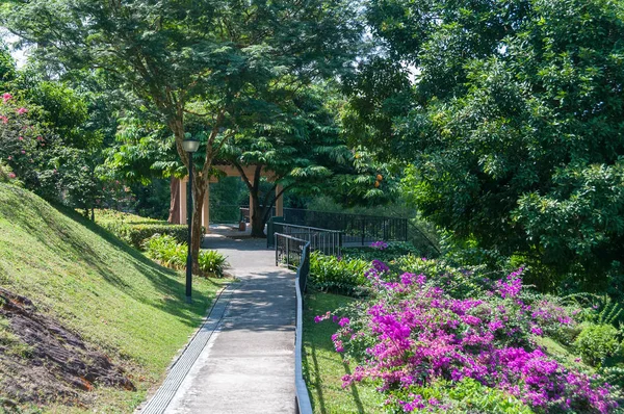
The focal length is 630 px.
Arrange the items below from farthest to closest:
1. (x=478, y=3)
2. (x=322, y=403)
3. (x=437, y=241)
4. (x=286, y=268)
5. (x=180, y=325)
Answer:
1. (x=437, y=241)
2. (x=286, y=268)
3. (x=478, y=3)
4. (x=180, y=325)
5. (x=322, y=403)

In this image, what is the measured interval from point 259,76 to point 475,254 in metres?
6.80

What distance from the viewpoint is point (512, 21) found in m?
14.5

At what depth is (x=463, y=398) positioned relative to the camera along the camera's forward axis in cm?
766

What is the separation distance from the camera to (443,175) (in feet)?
44.3

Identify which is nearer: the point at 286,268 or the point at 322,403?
the point at 322,403

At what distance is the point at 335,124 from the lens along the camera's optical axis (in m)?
29.3

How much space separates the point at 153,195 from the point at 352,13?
90.3 feet

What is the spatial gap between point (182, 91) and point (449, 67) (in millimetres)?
6644

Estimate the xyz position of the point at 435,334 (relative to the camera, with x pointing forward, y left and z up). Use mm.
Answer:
(9094, -1776, -1836)

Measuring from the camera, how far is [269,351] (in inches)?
387

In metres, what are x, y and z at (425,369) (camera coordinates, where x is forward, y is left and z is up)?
(8.42, -1.52, -2.17)

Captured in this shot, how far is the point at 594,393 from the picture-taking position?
323 inches

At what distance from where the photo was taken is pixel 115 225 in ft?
68.6

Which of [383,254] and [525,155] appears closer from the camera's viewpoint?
[525,155]

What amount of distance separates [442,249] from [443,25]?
7.27 m

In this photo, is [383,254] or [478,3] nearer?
[478,3]

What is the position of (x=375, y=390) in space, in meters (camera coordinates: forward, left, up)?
(8.52, -0.86, -2.48)

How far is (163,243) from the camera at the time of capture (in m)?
19.9

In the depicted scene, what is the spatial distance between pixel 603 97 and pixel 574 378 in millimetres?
6321

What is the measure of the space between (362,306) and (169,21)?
9.18m

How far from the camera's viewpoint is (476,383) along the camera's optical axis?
26.4ft

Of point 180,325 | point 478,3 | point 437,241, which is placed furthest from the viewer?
point 437,241
